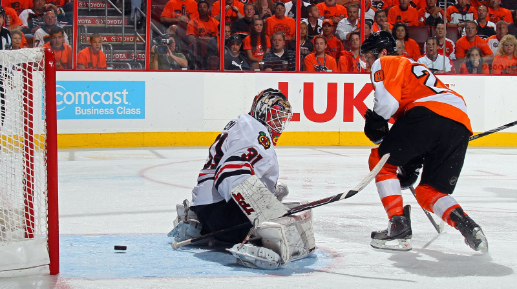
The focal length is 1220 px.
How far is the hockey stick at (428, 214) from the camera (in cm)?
655.9
